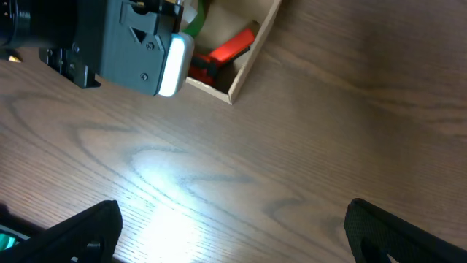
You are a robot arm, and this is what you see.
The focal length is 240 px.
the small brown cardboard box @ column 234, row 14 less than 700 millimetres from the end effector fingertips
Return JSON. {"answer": true}
